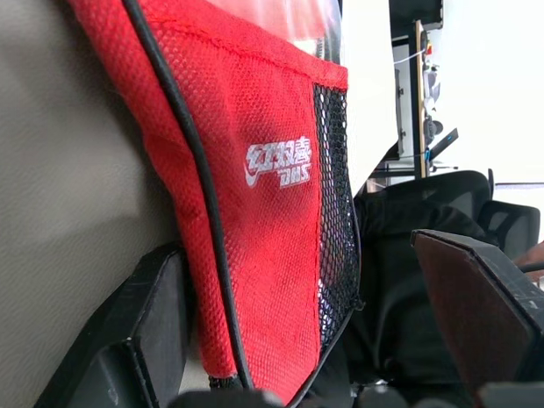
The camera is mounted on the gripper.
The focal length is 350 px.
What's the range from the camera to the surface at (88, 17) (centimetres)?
6.9 cm

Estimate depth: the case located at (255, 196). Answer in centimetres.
10.6 cm

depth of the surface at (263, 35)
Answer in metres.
0.112 m

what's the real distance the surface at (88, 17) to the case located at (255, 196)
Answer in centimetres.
6.0 cm

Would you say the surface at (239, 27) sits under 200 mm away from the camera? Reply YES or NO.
YES

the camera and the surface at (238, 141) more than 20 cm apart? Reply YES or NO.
NO

